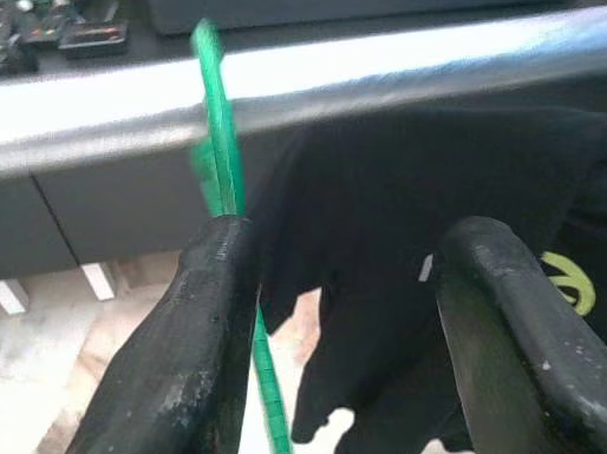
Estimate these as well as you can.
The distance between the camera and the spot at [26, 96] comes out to 11 cm.
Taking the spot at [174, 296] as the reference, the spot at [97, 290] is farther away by 99 cm.
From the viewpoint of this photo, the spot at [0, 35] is 78 cm away.
